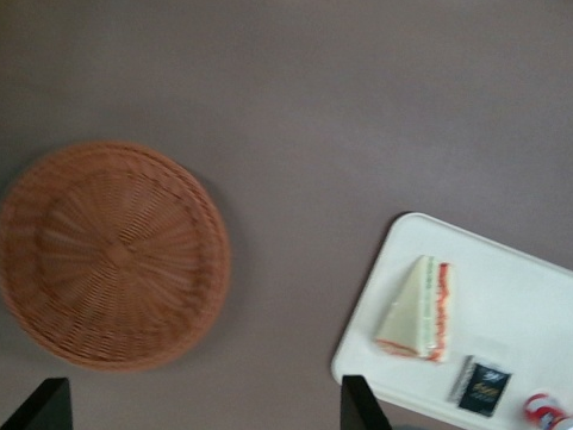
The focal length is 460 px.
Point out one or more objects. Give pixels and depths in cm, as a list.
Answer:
- sandwich (418, 307): 64.2 cm
- reddish-brown wicker basket (112, 253): 60.4 cm
- cream tray (549, 293): 66.0 cm

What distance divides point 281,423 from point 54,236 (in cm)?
41.2

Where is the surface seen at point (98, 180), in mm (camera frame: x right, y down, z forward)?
(-243, -44, 586)

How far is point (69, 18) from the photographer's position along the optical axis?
57.6 cm

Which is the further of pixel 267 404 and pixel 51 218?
pixel 267 404

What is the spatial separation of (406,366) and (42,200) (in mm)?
544

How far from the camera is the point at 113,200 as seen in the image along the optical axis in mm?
593

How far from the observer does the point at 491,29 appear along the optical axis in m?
0.61

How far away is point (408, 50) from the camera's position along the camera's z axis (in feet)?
1.99

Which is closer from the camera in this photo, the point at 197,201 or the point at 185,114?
the point at 197,201

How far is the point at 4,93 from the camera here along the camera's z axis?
580 millimetres

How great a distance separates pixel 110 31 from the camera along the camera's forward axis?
0.58 metres

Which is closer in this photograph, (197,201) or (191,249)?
(197,201)

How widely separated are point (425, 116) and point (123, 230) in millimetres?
427

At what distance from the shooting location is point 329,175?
2.040ft

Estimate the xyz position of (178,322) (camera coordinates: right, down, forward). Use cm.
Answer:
(-14.5, 14.3, 60.8)

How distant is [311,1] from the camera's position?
59.3cm

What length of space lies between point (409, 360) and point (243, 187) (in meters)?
0.34
